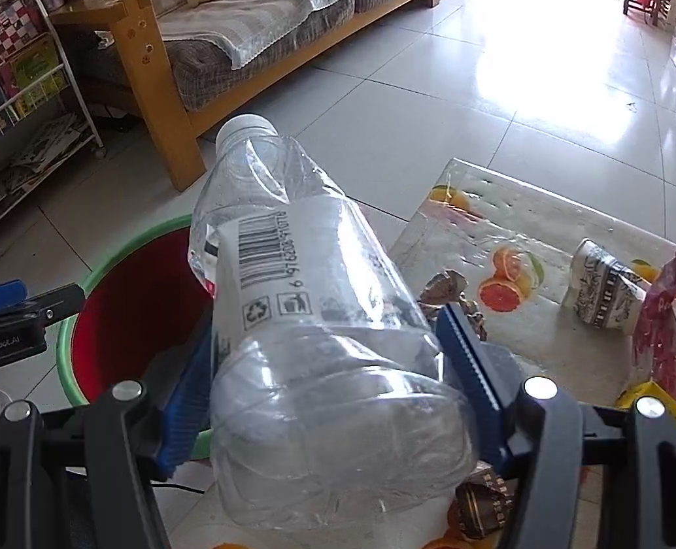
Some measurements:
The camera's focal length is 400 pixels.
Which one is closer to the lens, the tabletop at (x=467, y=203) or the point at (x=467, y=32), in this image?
the tabletop at (x=467, y=203)
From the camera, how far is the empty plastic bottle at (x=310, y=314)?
9.1 centimetres
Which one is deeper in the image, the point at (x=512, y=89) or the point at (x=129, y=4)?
the point at (x=512, y=89)
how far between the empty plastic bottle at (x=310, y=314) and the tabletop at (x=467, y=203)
36.1 centimetres
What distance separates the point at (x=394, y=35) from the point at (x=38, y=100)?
158.8 centimetres
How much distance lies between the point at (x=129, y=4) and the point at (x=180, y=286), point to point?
73.0 centimetres
